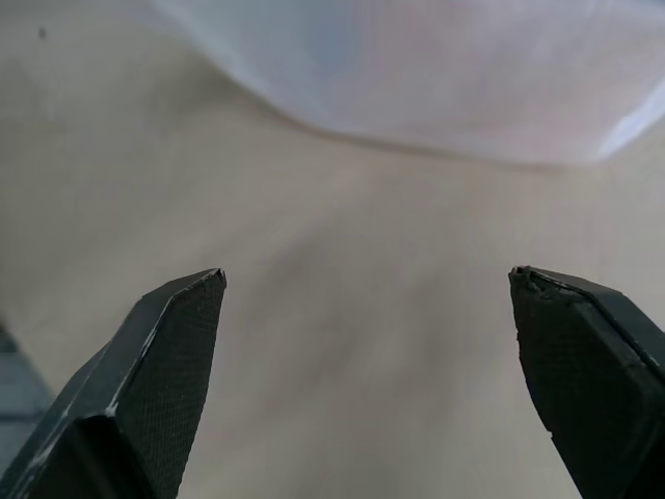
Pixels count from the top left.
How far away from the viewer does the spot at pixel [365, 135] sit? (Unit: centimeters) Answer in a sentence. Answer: The spot at pixel [365, 135] is at a depth of 20 centimeters.
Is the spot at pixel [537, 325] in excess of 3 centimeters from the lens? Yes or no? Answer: Yes
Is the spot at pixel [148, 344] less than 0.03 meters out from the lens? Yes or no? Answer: No
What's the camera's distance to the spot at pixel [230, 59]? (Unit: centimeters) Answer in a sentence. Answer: Seen from the camera, the spot at pixel [230, 59] lies at a depth of 22 centimeters.
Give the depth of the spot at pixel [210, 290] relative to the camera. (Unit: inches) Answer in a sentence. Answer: The spot at pixel [210, 290] sits 4 inches from the camera.
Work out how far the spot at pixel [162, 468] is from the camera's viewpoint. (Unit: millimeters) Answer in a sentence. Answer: In camera coordinates, the spot at pixel [162, 468] has a depth of 64 millimeters.
